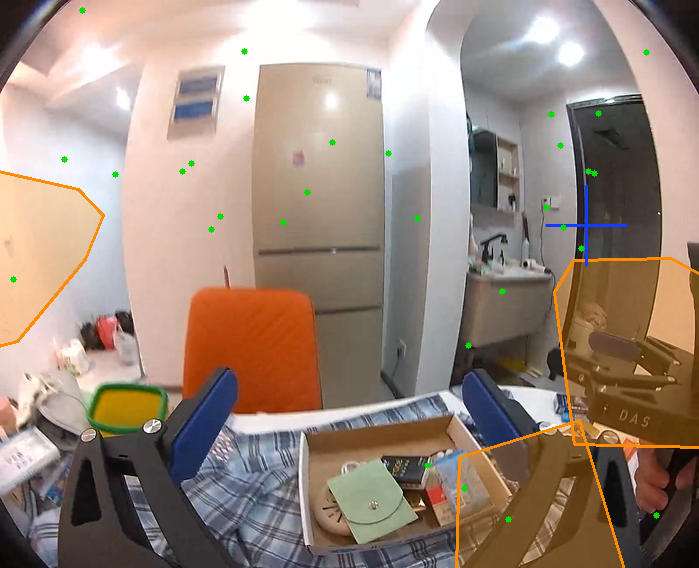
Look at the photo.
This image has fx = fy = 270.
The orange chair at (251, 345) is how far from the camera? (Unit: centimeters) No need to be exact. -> Approximately 61 cm.
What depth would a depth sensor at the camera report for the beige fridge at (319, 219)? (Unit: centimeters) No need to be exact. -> Approximately 98 cm.
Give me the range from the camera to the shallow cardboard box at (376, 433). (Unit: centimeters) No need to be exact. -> Approximately 36 cm.
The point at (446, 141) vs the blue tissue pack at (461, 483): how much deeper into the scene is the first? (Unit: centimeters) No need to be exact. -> Approximately 88 cm.
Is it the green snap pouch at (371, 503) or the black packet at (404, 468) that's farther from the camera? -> The black packet.
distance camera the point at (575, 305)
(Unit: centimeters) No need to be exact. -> Approximately 145 cm.
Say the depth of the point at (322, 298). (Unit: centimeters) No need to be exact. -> Approximately 105 cm.
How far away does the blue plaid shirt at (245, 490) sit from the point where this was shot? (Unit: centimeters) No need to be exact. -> Approximately 26 cm.
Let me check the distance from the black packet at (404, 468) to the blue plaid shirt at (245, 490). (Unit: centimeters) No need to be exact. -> Approximately 20 cm.
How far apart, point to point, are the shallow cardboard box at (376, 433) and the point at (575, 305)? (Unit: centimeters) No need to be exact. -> Approximately 196 cm.
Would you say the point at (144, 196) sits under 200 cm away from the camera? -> Yep.
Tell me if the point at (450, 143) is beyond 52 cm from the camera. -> Yep.
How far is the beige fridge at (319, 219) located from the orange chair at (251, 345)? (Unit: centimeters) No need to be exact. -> Approximately 56 cm.
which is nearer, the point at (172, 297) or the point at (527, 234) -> The point at (172, 297).
